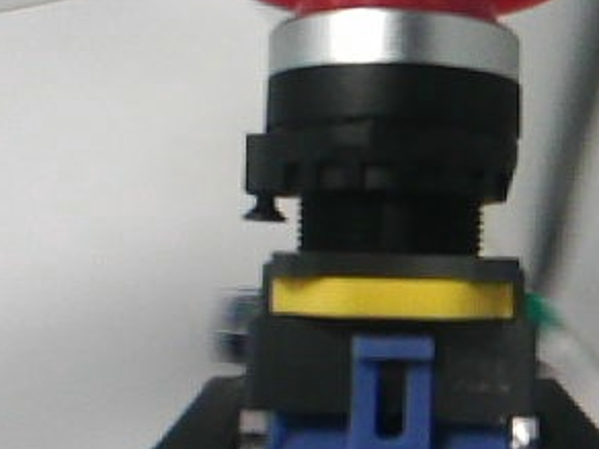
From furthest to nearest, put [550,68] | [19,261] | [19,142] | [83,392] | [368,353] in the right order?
[19,142]
[19,261]
[83,392]
[550,68]
[368,353]

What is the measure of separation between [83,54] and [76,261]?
22.1cm

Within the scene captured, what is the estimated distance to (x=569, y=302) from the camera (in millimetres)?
590

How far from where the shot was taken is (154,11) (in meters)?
0.838

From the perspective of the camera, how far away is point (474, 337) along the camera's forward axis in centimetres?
9.9

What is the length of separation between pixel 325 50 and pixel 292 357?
0.109 feet

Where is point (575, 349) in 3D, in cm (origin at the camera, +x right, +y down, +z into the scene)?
(16.6, 7.5, 59.8)

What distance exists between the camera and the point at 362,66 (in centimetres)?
10.6

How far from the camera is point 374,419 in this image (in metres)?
0.093

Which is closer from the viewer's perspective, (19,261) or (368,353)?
(368,353)

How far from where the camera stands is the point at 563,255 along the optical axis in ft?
1.910

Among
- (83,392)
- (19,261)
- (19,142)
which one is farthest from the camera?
(19,142)

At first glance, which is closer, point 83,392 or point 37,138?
point 83,392

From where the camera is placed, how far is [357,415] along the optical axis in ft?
0.303

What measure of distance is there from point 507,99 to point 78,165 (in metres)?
0.614

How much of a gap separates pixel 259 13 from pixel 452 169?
75.7 centimetres

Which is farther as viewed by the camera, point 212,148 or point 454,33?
point 212,148

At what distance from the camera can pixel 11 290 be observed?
616 mm

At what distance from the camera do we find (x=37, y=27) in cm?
81.3

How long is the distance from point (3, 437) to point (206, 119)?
0.286m

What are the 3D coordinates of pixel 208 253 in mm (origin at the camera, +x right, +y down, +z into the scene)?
(-57, 18, 645)

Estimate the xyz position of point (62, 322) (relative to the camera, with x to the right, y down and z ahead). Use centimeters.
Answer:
(-13.6, 5.7, 60.0)

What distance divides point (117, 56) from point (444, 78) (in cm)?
71.2
